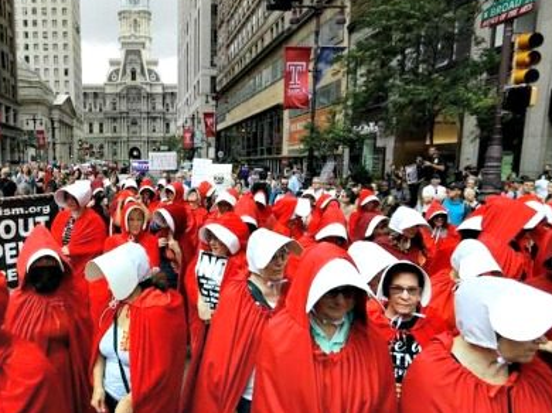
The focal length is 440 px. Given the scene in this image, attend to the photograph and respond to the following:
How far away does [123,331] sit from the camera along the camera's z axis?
9.84 feet

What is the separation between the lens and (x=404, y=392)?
7.87ft

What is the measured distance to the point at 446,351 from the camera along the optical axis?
2.35 meters

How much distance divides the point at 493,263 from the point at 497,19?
603cm

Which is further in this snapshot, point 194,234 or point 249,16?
point 249,16

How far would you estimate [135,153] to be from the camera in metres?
54.8

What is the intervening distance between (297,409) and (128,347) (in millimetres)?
1311

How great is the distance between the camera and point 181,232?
23.7 feet

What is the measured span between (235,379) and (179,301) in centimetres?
69

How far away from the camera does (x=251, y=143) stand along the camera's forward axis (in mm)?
51140

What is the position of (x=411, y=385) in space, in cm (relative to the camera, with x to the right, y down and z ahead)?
(68, 93, 236)

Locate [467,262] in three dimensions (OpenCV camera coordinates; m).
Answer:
(1.47, 0.45, 3.74)

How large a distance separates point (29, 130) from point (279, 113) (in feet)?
177

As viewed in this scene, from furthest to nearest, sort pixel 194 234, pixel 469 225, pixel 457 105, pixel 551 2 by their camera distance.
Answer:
1. pixel 551 2
2. pixel 457 105
3. pixel 194 234
4. pixel 469 225

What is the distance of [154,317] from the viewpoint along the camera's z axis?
2949mm

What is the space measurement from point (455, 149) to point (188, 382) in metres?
19.3

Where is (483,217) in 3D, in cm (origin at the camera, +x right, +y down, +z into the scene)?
(263, 16, 624)

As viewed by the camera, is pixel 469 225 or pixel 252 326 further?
pixel 469 225

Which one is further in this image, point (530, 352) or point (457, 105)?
point (457, 105)

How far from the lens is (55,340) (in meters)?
3.12

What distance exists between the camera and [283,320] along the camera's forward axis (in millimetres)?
2564

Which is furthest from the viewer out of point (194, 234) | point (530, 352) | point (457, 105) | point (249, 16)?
point (249, 16)

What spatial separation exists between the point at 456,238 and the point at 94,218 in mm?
5113
